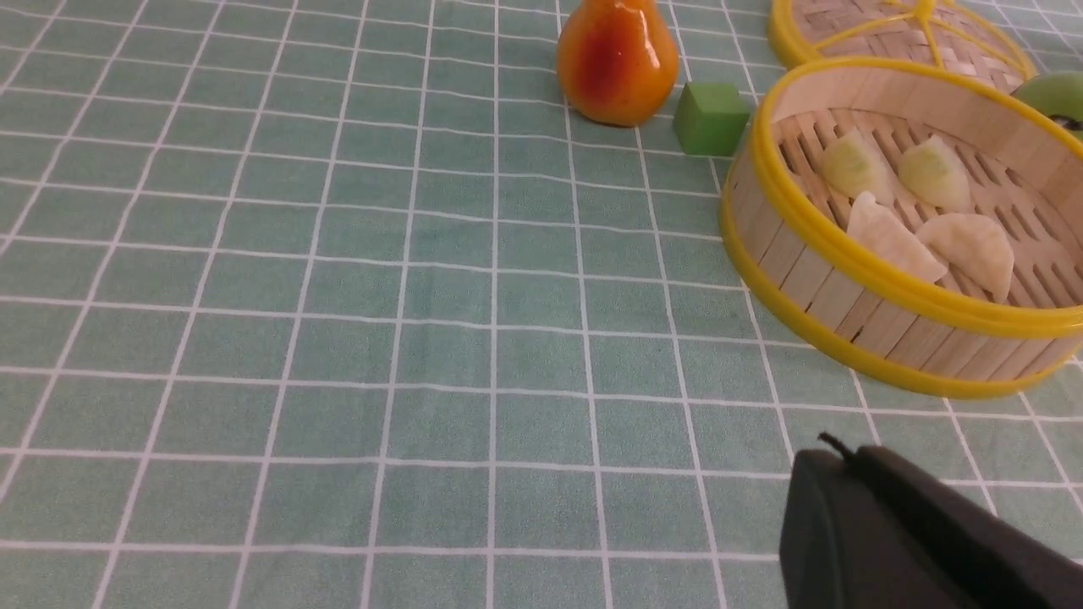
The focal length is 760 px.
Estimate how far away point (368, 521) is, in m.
0.32
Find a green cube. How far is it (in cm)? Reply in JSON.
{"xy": [712, 112], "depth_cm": 48.7}
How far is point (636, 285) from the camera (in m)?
0.43
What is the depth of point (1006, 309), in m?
0.36
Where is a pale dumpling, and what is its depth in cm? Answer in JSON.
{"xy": [931, 166], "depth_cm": 46.2}
